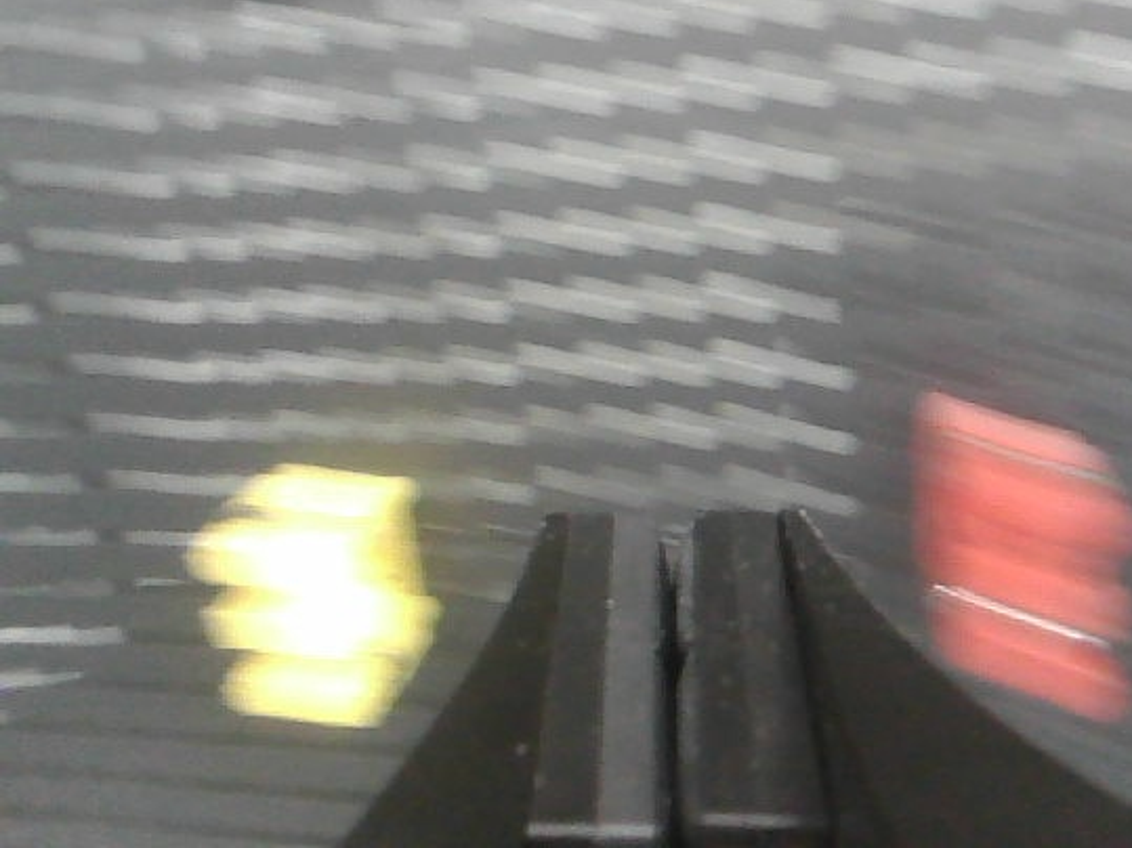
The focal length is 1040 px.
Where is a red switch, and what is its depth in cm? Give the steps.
Location: (1023, 557)
Endpoints: (916, 550), (1125, 563)
Span in pixels = √((1125 − 916)² + (563 − 550)²) = 209 px
Physical span ≈ 4.7 cm
Distance = focal length × physical span / span in pixels = 1040 × 4.7 / 209 = 23.4 cm
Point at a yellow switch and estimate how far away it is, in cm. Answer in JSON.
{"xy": [318, 592], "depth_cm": 23.8}
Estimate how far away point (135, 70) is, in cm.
25.8
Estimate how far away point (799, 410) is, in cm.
24.8
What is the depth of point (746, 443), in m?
0.253
